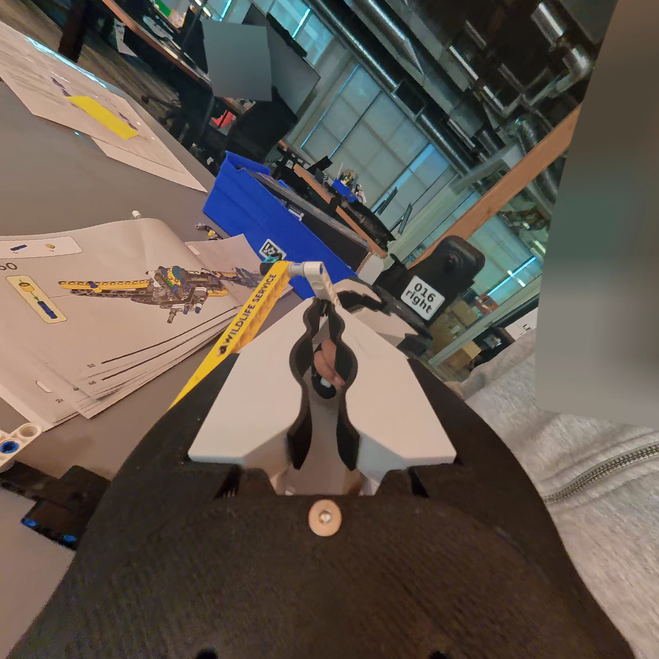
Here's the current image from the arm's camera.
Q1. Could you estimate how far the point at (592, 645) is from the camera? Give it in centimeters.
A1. The depth is 3.9 centimeters.

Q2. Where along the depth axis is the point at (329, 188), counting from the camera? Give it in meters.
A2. It's about 2.138 meters away.

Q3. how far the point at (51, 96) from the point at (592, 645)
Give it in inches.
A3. That's roughly 25.3 inches.

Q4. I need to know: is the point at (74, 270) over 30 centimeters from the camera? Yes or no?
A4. No

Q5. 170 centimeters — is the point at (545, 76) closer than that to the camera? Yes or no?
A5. No

